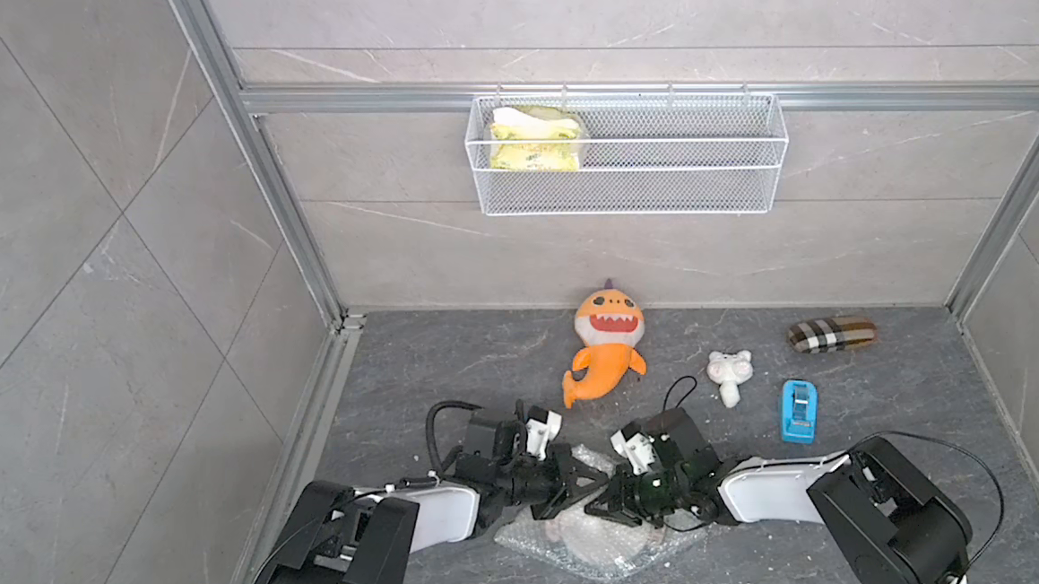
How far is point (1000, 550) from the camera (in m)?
0.932
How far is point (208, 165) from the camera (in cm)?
87.5
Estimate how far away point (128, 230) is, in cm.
74.8
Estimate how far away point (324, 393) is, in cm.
114.4
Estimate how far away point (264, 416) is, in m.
1.043
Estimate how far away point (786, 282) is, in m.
1.217
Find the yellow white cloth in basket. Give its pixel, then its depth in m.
(526, 138), 0.888 m
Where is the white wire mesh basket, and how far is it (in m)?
(529, 156), 0.882 m
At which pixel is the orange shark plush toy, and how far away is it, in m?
(609, 320), 1.100 m
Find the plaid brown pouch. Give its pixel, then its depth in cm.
(830, 334), 114.4 cm
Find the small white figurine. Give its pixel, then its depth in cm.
(730, 371), 109.3 cm
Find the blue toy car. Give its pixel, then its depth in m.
(801, 407), 1.045 m
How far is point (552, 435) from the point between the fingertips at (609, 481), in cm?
10.2
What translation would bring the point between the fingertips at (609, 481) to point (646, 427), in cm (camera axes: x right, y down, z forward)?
4.9, -8.2, -6.8
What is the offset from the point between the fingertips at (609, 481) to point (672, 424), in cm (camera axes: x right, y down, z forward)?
8.0, -8.8, -10.0
